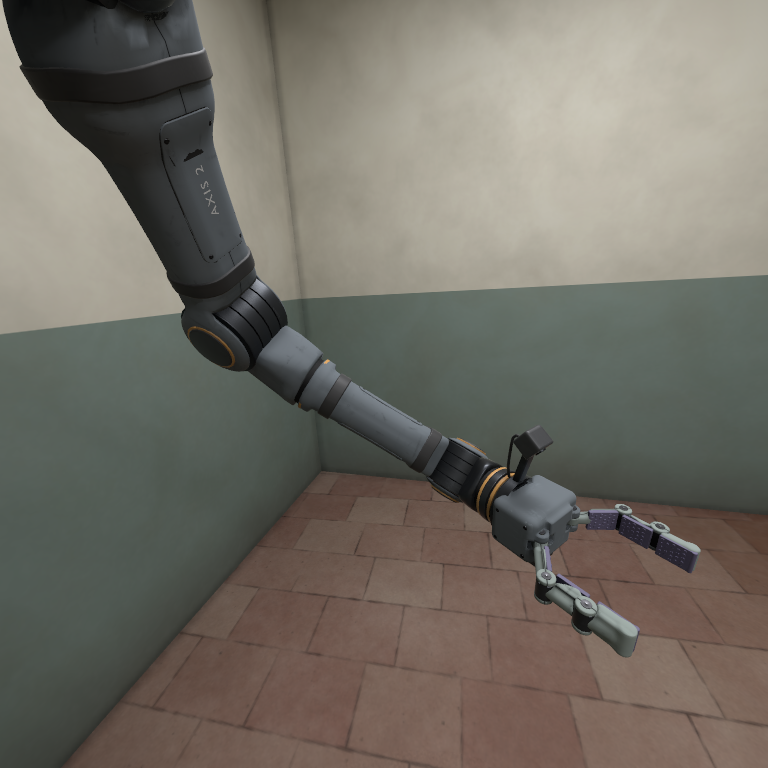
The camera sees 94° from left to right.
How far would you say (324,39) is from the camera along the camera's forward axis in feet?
5.701

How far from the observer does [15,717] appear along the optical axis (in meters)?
0.878

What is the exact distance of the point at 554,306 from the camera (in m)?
1.780

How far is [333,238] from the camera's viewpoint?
6.539 ft

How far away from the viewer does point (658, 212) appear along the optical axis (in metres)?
1.565

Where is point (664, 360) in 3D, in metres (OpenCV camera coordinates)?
(1.336, -0.112, 1.713)

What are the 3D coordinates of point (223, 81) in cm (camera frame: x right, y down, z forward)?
(-66.9, -126.1, 149.9)

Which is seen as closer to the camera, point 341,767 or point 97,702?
point 341,767

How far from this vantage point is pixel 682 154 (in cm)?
149.1

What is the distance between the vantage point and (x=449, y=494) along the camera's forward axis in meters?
0.431

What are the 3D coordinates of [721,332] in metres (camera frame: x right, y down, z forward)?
(1.521, -0.232, 1.621)

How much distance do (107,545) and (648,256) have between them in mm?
2345

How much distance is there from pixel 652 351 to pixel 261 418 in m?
1.924

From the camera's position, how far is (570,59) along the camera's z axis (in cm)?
150.6

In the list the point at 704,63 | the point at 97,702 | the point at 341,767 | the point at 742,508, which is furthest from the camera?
the point at 742,508

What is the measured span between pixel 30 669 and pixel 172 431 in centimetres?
68.4

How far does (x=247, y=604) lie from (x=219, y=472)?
53.9 cm

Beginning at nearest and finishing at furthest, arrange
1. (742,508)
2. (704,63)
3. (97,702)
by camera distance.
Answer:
(97,702), (704,63), (742,508)

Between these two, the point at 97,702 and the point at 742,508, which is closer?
the point at 97,702

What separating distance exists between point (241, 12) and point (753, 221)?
2.372 metres

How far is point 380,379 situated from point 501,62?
158.7 cm

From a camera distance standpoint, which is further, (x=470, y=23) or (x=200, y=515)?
(x=470, y=23)

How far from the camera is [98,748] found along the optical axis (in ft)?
3.321
